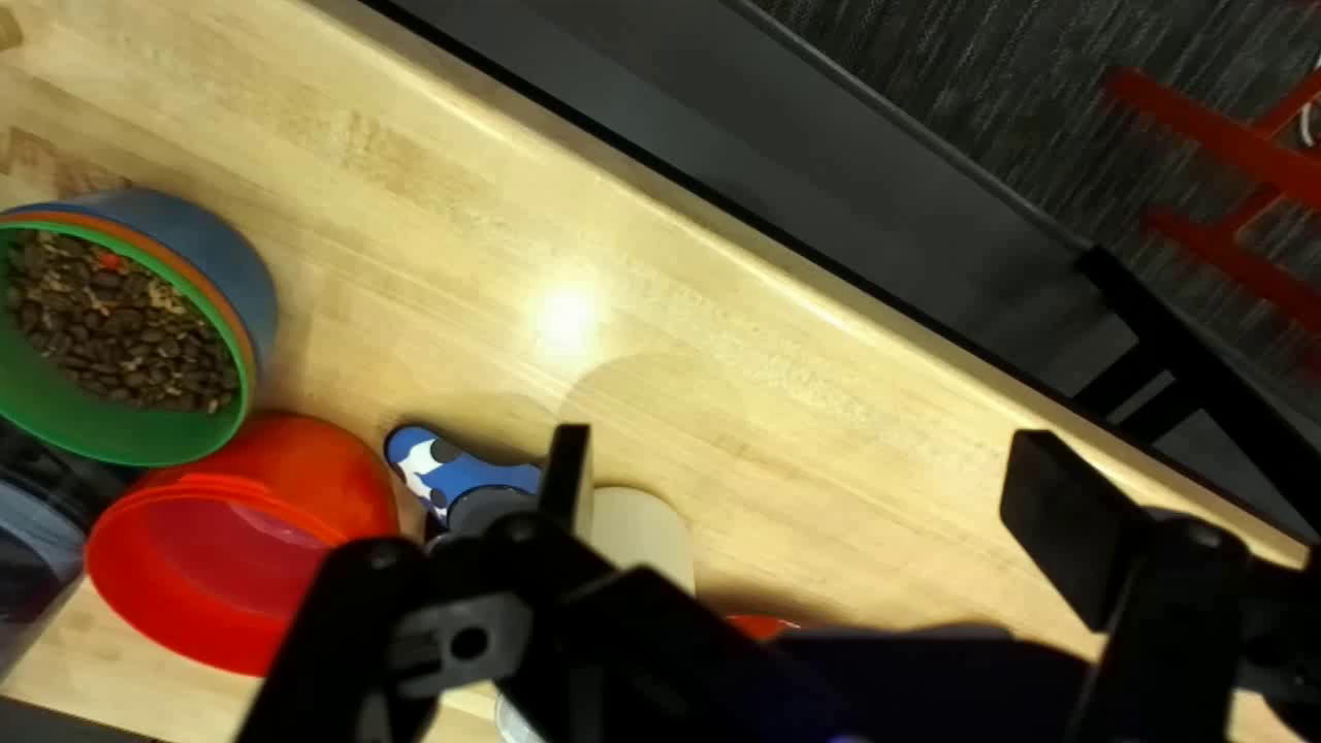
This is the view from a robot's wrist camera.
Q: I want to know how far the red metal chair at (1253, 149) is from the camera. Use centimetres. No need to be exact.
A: 98 cm
